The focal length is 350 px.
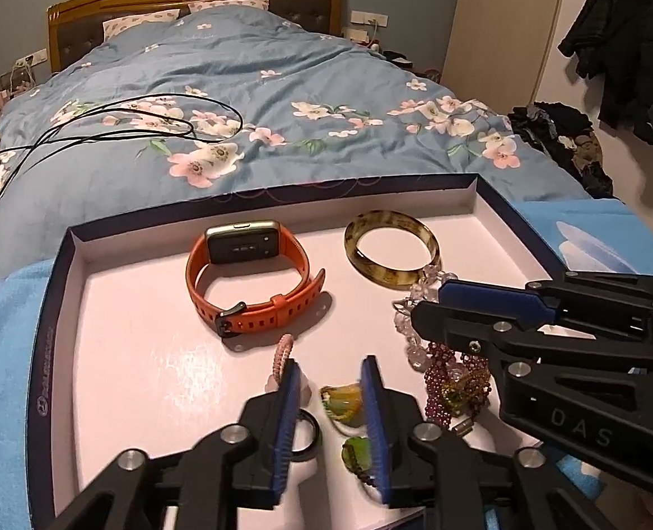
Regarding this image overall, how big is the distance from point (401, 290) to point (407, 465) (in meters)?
0.14

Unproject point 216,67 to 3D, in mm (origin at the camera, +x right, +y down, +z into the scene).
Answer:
(-314, -567, 836)

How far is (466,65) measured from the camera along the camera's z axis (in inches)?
77.56

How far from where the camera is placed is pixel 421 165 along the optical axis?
571 millimetres

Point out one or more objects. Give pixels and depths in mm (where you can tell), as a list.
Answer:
- pale pink floor (150, 365): 148 mm
- green stone ring (356, 452)
- plain dark ring (307, 442)
- yellow-green stone pendant (345, 402): 140 mm
- orange-strapped smartwatch (250, 281): 191 mm
- mottled amber bangle (392, 256)

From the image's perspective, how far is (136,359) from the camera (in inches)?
5.85

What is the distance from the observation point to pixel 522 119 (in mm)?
1361

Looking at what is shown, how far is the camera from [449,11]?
6.155ft

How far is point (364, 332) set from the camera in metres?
0.17

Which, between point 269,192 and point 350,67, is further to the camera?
point 350,67

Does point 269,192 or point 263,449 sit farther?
point 269,192

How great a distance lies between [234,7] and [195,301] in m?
1.89

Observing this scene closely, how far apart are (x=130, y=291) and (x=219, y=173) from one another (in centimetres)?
30.9

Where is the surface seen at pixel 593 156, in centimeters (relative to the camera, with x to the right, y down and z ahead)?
(122.8, -51.8, 117.7)

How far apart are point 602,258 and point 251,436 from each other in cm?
34.3

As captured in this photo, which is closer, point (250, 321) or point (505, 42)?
point (250, 321)

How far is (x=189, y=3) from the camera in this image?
139.5 centimetres

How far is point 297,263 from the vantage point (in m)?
0.19
